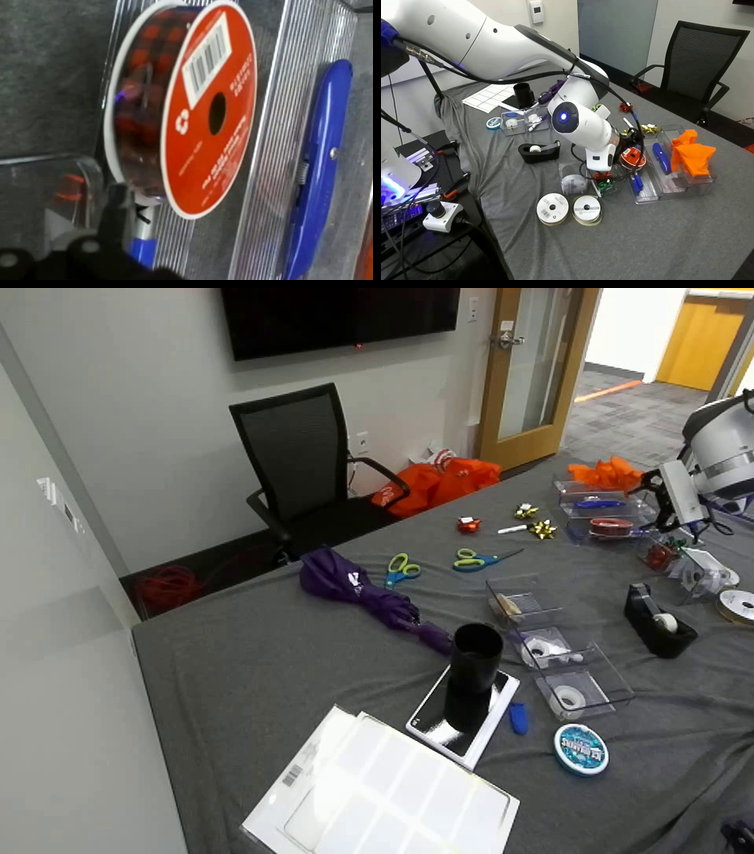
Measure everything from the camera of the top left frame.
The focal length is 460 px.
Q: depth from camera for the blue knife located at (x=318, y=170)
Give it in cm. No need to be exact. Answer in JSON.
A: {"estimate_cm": 32}
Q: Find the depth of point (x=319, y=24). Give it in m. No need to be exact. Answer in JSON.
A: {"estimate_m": 0.35}
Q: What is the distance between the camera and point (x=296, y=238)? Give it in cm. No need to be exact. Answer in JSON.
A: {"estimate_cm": 33}
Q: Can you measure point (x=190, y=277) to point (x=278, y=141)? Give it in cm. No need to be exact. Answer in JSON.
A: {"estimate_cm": 11}
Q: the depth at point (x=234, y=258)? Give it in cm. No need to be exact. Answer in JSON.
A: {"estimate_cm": 31}
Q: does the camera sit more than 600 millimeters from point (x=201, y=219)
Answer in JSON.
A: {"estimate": false}
